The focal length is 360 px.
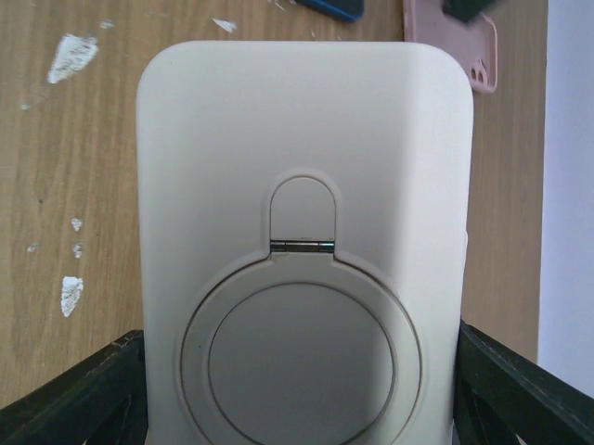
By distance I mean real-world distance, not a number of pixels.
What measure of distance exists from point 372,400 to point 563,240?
21.78 inches

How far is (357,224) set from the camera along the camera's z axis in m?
0.080

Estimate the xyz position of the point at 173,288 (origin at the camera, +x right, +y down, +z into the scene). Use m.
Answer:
(-0.028, 0.015, 0.082)

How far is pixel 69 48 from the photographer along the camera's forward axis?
166mm

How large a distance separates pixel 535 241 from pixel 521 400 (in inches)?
20.19

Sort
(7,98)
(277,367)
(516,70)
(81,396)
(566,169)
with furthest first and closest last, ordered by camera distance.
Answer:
1. (566,169)
2. (516,70)
3. (7,98)
4. (277,367)
5. (81,396)

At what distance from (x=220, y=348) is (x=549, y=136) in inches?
23.88

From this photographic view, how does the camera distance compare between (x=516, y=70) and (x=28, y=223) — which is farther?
(x=516, y=70)

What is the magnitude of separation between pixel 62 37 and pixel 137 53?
3.2 cm

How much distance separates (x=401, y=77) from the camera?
7.7cm

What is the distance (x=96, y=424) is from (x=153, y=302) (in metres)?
0.025

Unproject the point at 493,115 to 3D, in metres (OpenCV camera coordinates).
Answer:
(0.225, -0.126, 0.416)

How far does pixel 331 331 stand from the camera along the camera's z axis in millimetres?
83

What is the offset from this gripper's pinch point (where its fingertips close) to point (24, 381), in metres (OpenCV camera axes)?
(-0.120, 0.036, 0.061)

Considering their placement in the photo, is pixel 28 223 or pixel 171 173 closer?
pixel 171 173

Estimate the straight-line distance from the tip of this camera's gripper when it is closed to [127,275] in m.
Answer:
0.122

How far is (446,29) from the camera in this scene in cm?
35.0

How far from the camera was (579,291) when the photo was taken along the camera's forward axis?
49.0 centimetres

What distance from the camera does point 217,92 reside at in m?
0.078

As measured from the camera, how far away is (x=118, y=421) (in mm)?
79

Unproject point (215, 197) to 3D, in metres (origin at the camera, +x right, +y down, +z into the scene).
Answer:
(-0.018, -0.006, 0.080)

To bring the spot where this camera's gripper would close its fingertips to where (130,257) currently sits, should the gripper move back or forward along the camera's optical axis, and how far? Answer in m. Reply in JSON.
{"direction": "forward", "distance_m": 0.087}

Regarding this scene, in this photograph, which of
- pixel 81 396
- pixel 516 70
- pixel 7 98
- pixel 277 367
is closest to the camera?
pixel 81 396

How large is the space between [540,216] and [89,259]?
55.0 cm

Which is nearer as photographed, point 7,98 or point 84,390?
point 84,390

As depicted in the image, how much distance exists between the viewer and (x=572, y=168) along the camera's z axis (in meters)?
0.503

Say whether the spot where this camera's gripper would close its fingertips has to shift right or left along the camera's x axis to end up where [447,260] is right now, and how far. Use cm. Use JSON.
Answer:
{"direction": "right", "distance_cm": 3.3}
